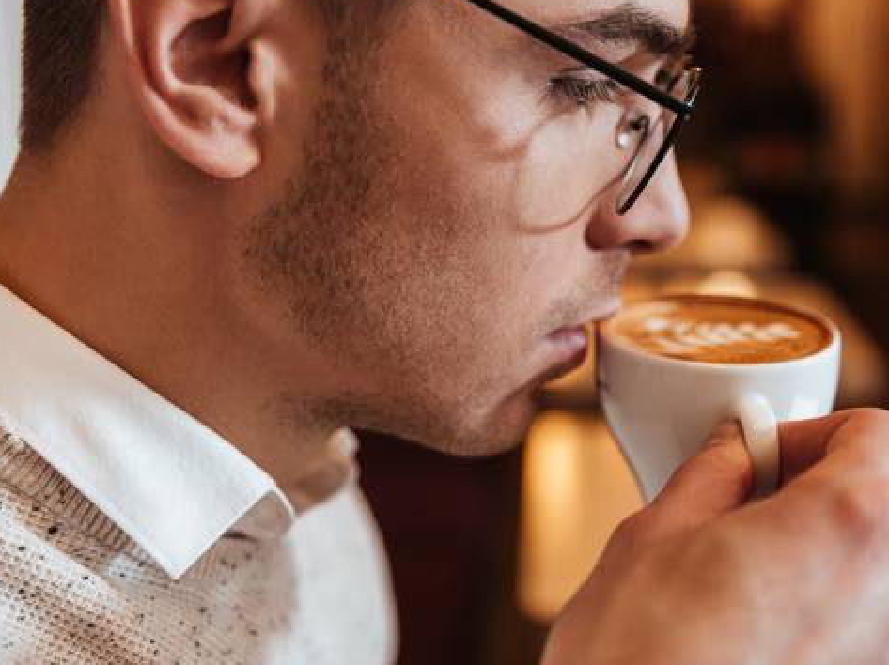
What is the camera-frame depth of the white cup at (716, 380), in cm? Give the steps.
Opposite edges: (595, 379), (839, 379)
Actual size across the view ≈ 6.6 cm
Size in pixels = 839 - 595 = 244 px
Focal length ≈ 1670 px
Distance from the camera = focal length · actual size / size in pixels = 1670 · 6.6 / 244 = 45.2 cm
